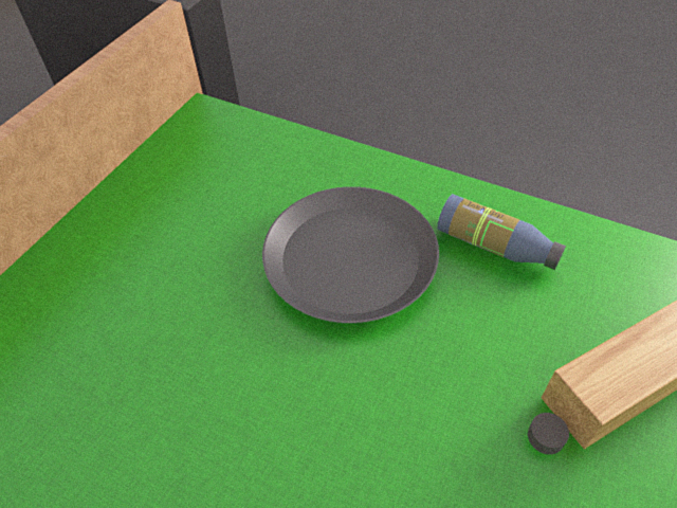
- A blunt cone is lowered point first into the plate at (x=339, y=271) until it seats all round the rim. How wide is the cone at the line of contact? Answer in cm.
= 19.8
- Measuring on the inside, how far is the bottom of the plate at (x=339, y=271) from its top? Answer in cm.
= 1.6
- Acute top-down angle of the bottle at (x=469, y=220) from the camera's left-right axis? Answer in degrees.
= 32
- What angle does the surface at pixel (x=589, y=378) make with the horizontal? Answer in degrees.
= 0
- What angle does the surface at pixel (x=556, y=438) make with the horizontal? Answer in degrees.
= 0
